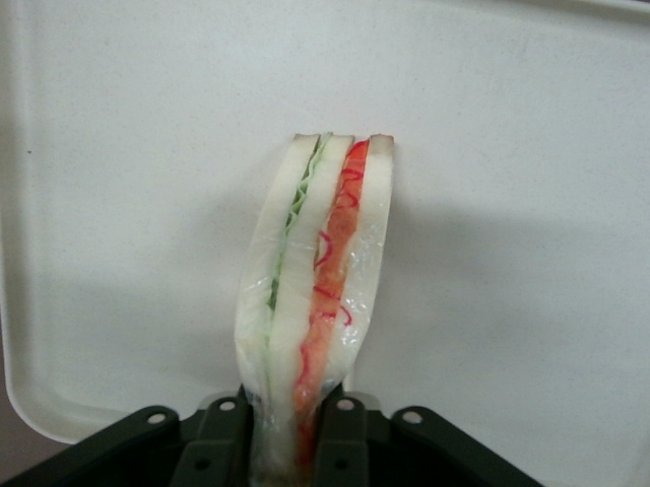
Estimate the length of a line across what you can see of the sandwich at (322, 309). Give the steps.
True size: about 4.5 cm
Endpoints: (239, 292), (369, 320)
Size in the image = sqrt((369 - 239)^2 + (320 - 292)^2) = 133 px
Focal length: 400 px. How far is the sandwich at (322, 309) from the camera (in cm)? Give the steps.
Distance = focal length * true size / size in the image = 400 * 4.5 / 133 = 13.5 cm
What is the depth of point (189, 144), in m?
0.187
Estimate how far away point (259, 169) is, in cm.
19.0
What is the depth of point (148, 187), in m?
0.194
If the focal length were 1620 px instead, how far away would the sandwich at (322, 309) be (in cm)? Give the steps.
Distance = focal length * true size / size in the image = 1620 * 4.5 / 133 = 54.8 cm
